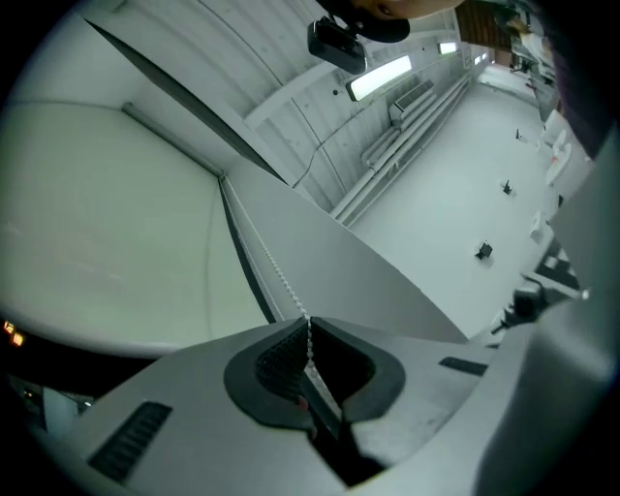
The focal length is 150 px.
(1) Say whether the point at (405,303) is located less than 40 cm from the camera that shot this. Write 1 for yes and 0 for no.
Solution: 1
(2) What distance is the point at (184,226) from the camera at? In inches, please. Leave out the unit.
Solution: 9.7
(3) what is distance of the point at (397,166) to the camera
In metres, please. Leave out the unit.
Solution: 1.531
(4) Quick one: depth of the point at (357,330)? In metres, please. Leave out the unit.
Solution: 0.080
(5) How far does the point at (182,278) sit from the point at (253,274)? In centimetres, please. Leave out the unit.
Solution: 19.3
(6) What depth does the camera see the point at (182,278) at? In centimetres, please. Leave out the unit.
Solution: 16.8
